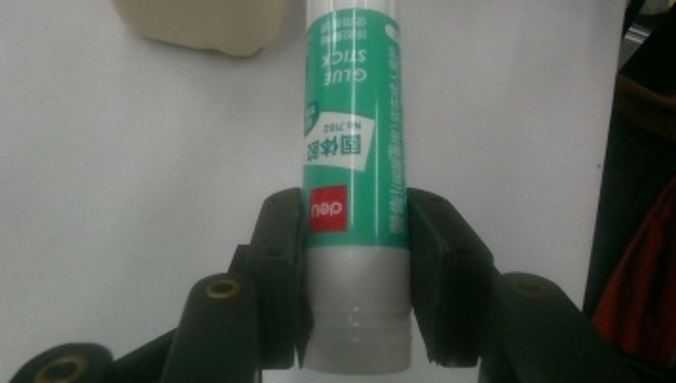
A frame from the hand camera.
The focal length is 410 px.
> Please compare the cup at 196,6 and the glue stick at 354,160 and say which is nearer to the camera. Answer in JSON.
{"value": "glue stick"}
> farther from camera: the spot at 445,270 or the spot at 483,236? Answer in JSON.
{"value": "spot at 483,236"}
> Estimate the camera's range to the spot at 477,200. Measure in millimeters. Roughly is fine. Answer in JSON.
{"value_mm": 201}
